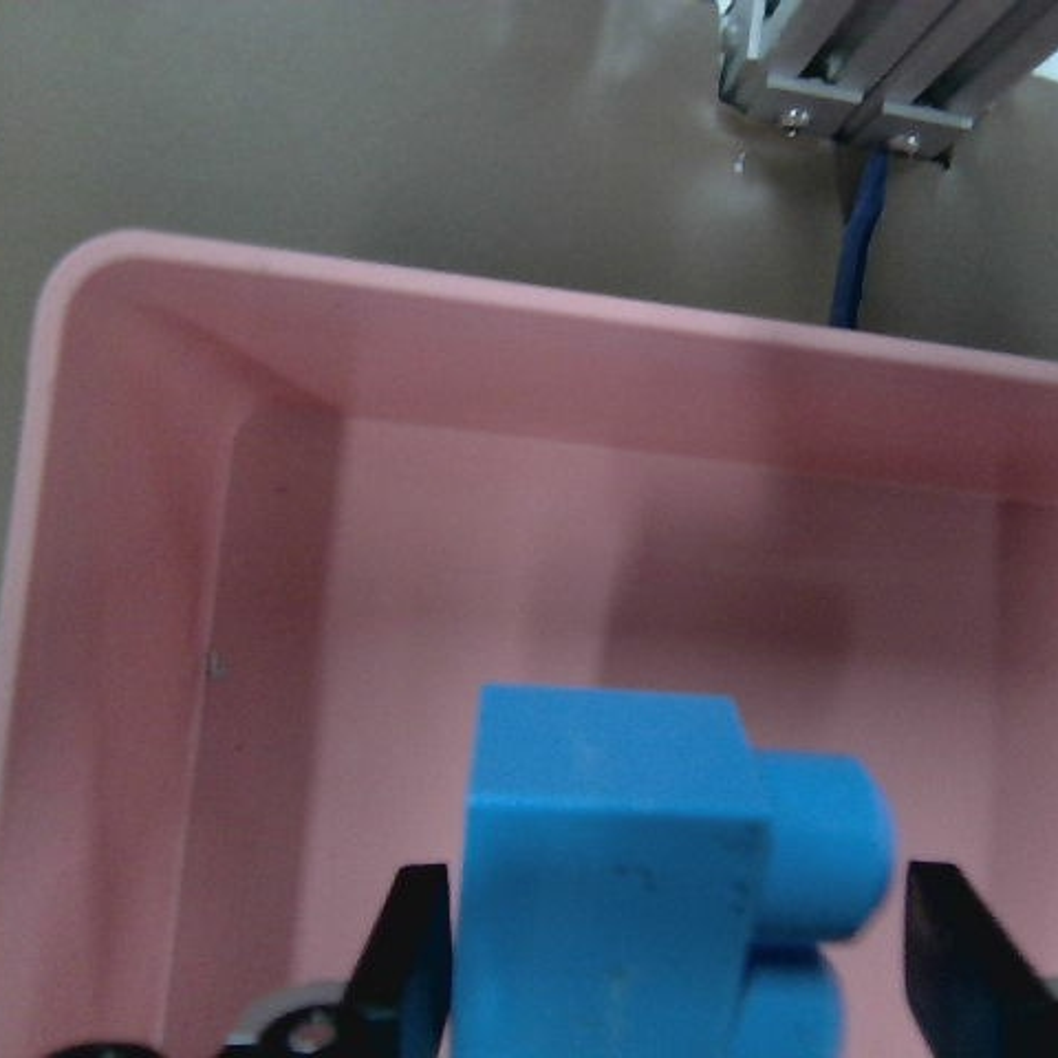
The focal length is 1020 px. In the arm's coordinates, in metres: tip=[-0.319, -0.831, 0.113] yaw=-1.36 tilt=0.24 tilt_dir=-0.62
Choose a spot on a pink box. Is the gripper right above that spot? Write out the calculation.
Pink box: pixel (331, 497)
Going straight down, the gripper lands at: (689, 899)
Offset right in the image ~ -0.065 m
Offset up in the image ~ 0.073 m
Image right, in the arm's axes = (cos(yaw), sin(yaw)) = (cos(-1.36), sin(-1.36)) = (0.209, -0.978)
Image up, in the arm's axes = (-sin(yaw), cos(yaw)) = (0.978, 0.209)
Move = offset right * image right + offset up * image up = -0.065 * (0.209, -0.978) + 0.073 * (0.978, 0.209) = (0.058, 0.079) m
Goal = tip + move = (-0.319, -0.831) + (0.058, 0.079) = (-0.261, -0.752) m
Distance to move = sqrt(0.058**2 + 0.079**2) = 0.098 m
Lined up (within 0.02 m)? 0.098 >= 0.02, so no
